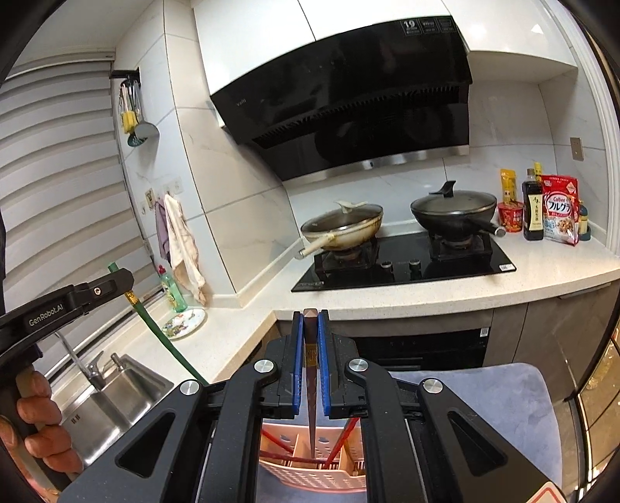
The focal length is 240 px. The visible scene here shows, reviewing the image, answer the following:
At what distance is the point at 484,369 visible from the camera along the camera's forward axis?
0.366 metres

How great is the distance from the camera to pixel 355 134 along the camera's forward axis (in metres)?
0.851

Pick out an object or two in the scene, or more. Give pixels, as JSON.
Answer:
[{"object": "dark brown chopstick", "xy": [311, 372]}]

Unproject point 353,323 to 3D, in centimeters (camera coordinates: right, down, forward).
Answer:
(12.2, 18.4, 67.7)

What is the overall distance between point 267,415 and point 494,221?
118.0 cm

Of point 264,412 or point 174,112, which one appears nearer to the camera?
point 264,412

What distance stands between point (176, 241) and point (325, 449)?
2.573ft

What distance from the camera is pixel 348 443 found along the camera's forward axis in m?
0.253

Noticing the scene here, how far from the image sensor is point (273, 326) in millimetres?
773

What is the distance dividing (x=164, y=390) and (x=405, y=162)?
3.853 ft

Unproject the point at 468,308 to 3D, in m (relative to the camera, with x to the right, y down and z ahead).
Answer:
(0.407, 0.127, 0.517)

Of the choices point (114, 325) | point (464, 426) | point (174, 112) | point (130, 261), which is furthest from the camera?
point (130, 261)

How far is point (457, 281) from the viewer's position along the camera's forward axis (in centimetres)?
59.5

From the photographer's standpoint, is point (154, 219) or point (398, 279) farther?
point (154, 219)

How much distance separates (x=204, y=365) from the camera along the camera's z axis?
555 mm

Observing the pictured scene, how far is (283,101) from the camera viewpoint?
0.687m

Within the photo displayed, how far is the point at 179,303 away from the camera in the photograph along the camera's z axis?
3.018 ft

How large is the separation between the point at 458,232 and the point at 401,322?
1.107 ft
